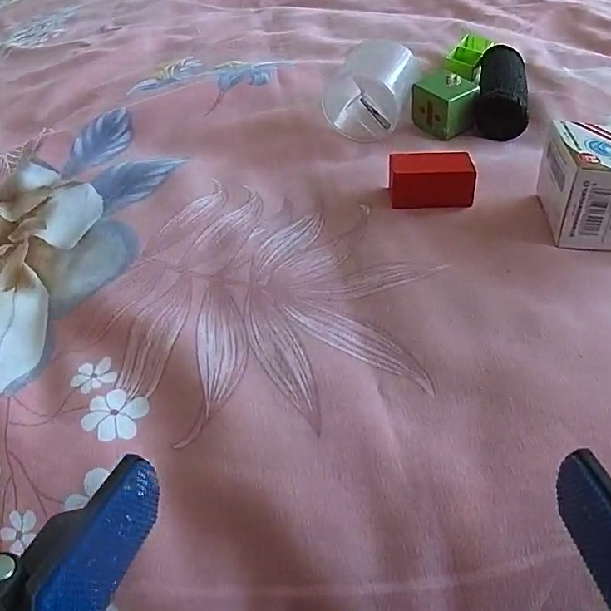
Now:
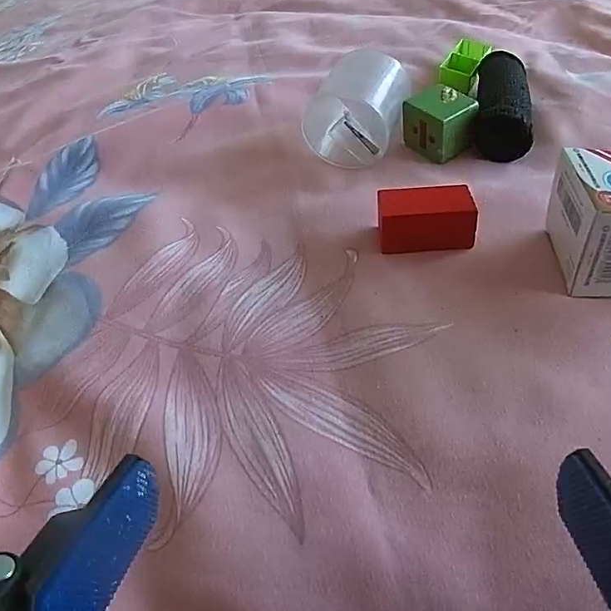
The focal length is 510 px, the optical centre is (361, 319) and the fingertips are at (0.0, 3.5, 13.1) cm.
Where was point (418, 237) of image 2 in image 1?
[424, 194]
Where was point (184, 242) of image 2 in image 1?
[213, 196]
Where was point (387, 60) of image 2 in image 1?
[399, 47]
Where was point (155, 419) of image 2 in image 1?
[188, 335]
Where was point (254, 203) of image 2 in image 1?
[277, 166]
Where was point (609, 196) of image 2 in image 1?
[589, 157]
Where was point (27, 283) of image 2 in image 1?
[63, 231]
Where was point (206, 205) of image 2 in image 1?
[233, 168]
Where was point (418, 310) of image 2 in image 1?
[423, 252]
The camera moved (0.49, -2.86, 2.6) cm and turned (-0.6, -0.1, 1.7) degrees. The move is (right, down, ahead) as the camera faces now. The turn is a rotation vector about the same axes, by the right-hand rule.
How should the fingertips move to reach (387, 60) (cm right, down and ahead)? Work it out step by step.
Same point in image 1: (399, 47)
Lens distortion: too large to triangulate
Depth by eye ≈ 25.6 cm
Right of the camera ≈ 1.5 cm
Down from the camera ≈ -14.3 cm
Offset = (right, down, depth) - fingertips = (1.5, -14.3, 25.6) - (0.0, 3.5, 13.1) = (1.5, -17.8, 12.5) cm
Is that point where the fingertips would close? no
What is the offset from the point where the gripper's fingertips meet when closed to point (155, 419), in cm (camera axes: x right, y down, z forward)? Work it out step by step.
Same point in image 1: (188, 335)
Lens distortion: too large to triangulate
Depth by eye ≈ 16.5 cm
Right of the camera ≈ -7.2 cm
Down from the camera ≈ 3.5 cm
Offset = (right, down, depth) - fingertips = (-7.2, 3.5, 16.5) - (0.0, 3.5, 13.1) = (-7.2, 0.0, 3.4) cm
Is that point where the fingertips would close? no
